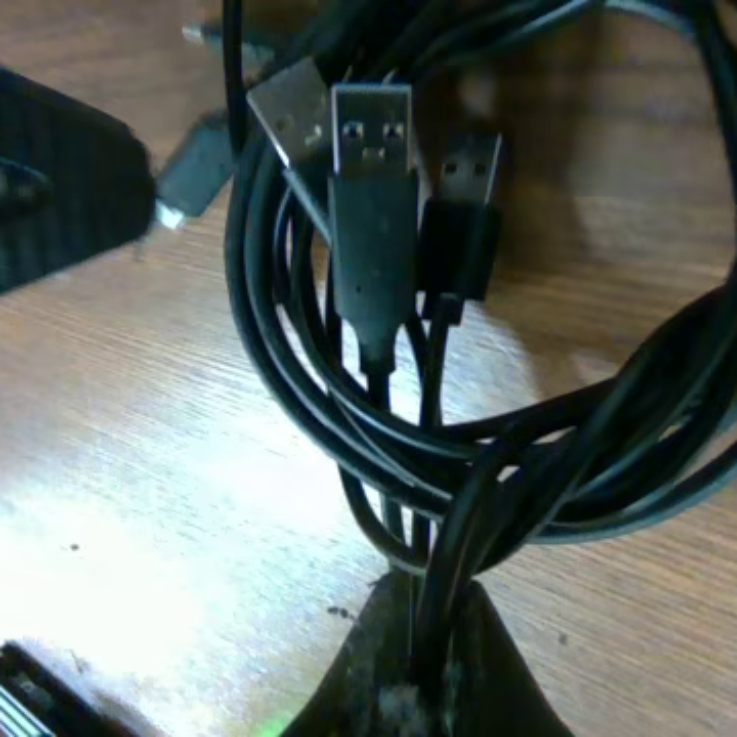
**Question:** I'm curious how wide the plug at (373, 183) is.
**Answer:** About 0.013 metres, judging by the image.

